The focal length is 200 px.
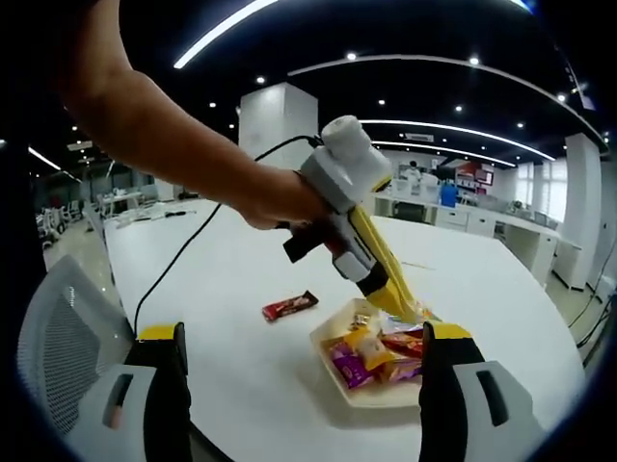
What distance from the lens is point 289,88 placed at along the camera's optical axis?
266.5cm

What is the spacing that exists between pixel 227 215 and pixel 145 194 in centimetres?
541.7

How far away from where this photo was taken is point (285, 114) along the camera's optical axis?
2.75m

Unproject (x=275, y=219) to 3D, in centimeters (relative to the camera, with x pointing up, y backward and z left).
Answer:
(1.6, -21.2, 3.1)

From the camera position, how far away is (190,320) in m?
0.28

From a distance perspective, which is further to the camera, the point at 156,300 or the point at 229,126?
the point at 229,126

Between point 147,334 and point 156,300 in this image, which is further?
point 156,300

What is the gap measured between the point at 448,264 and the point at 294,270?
466 mm

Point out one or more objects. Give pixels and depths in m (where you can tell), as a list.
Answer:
- orange-yellow snack packet [418,309]: 0.191 m
- beige tray [334,372]: 0.187 m
- mesh chair [58,356]
- black cable [174,260]
- red chocolate bar [291,306]: 0.328 m

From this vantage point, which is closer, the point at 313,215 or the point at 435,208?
the point at 313,215

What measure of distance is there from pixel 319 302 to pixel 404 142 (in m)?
6.41

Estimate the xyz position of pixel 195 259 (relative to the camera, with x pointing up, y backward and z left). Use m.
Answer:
(-0.068, -0.514, 0.308)

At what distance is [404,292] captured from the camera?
19.4 cm

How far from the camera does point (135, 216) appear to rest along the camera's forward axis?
102.0 centimetres

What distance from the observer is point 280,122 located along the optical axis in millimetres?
2773

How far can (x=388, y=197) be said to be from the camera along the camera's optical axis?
2295 mm

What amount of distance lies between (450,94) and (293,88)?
298.4cm

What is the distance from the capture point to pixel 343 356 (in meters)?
0.21
